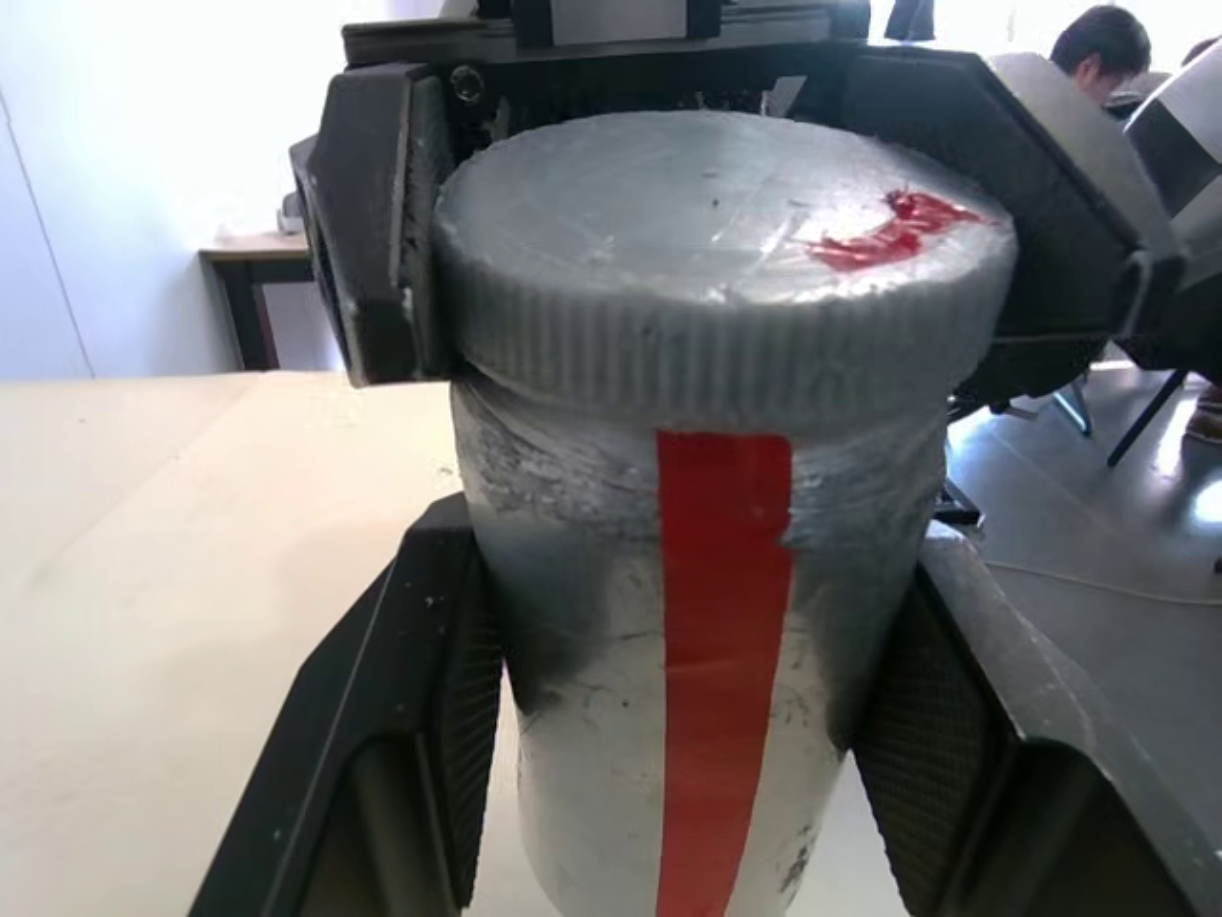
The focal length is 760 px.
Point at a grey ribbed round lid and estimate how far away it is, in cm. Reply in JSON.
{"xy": [766, 329], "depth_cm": 5.2}
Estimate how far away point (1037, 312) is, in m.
0.062
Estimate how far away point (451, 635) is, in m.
0.065
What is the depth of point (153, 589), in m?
0.355
